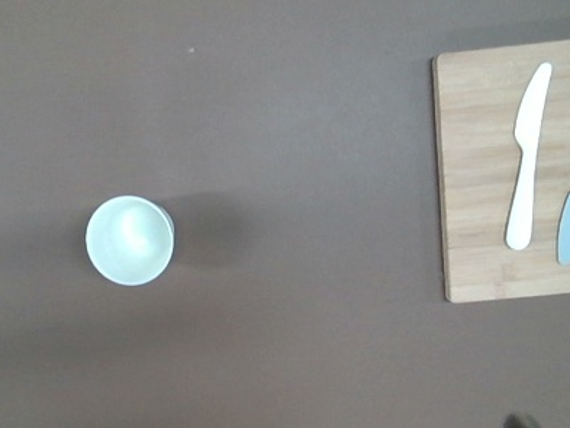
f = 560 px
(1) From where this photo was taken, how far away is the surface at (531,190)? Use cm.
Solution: It's about 55.5 cm away.
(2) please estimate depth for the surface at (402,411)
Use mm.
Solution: Close to 583 mm.
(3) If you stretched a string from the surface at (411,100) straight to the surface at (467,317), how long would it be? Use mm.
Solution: Looks like 223 mm.
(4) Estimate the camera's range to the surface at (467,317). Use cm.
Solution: Somewhere near 57.7 cm.
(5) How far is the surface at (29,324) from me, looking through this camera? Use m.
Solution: Roughly 0.560 m from the viewpoint.
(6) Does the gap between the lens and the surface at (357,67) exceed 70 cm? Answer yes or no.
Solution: No
